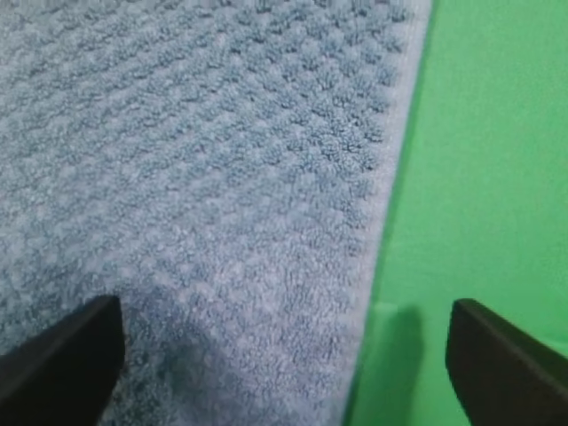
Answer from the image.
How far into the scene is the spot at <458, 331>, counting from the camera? ~114 mm
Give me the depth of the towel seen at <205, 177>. ~139 mm
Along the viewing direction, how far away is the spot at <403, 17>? ~134 mm
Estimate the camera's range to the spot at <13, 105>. ~139 mm
